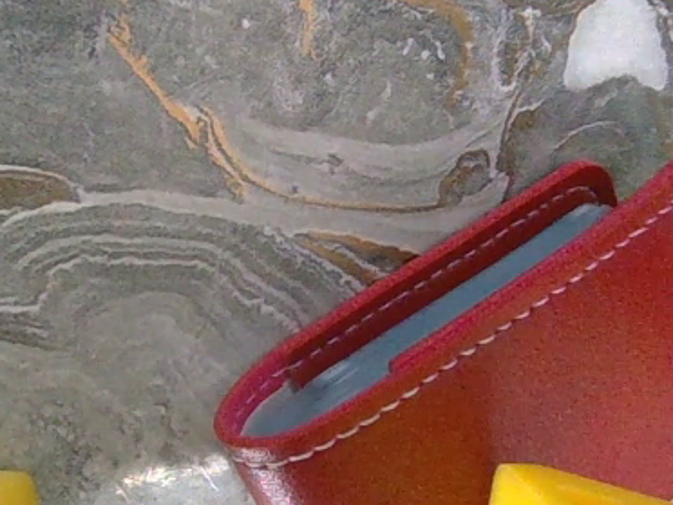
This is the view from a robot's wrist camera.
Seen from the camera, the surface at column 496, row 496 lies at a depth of 93 mm.
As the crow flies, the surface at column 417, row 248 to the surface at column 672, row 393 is 42 mm.
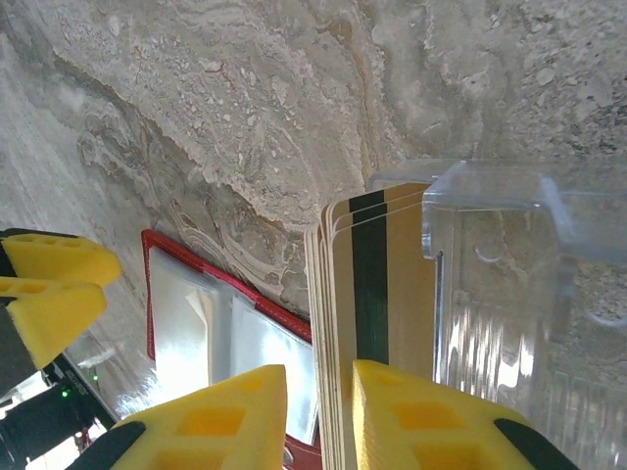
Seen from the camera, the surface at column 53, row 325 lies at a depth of 174 mm.
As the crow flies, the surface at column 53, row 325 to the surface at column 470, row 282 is 181 mm.
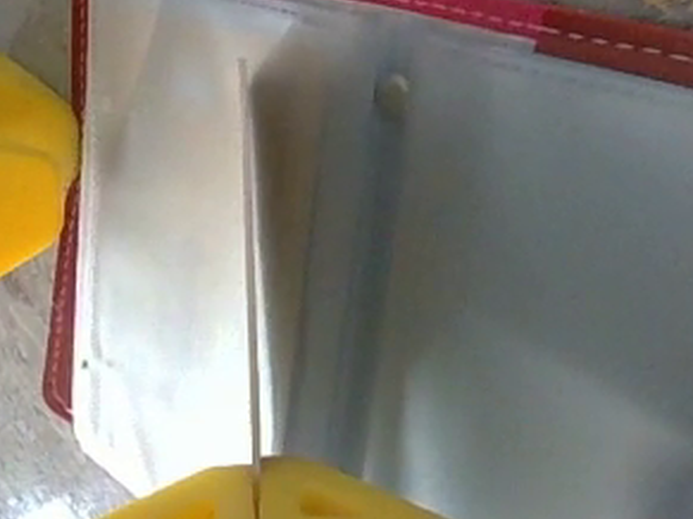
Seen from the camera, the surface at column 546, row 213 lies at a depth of 115 mm.
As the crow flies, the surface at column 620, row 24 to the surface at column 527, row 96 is 14 mm.
